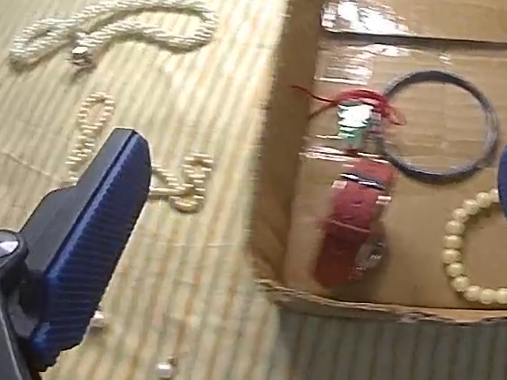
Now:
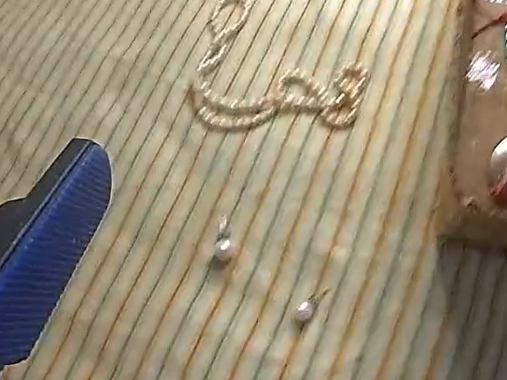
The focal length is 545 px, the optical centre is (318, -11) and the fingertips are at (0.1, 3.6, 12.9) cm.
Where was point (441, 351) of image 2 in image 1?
out of view
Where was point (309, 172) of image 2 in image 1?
[163, 251]
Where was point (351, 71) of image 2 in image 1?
[197, 159]
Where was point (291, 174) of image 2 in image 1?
[148, 253]
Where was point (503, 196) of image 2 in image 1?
[317, 275]
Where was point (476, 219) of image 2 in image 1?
[290, 298]
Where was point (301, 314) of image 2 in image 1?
[164, 373]
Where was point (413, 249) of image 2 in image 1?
[257, 316]
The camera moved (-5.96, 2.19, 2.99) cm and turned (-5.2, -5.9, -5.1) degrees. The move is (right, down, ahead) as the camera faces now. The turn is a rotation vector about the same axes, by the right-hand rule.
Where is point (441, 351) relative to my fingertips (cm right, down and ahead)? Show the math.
Same point in image 1: out of view, so can't triangulate
Depth ≈ 18.4 cm
Right of the camera ≈ 5.0 cm
Down from the camera ≈ 14.9 cm
From the fingertips = (right, down, depth) - fingertips = (5.0, 14.9, 18.4) - (0.1, 3.6, 12.9) = (4.9, 11.3, 5.5) cm
Would closing now pinch that exact spot? no
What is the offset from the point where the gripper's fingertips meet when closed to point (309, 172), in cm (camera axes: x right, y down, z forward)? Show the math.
Same point in image 1: (163, 251)
Lens distortion: too large to triangulate
Depth ≈ 23.9 cm
Right of the camera ≈ -0.4 cm
Down from the camera ≈ 8.4 cm
From the fingertips = (right, down, depth) - fingertips = (-0.4, 8.4, 23.9) - (0.1, 3.6, 12.9) = (-0.5, 4.8, 11.0) cm
Would closing now pinch that exact spot? no
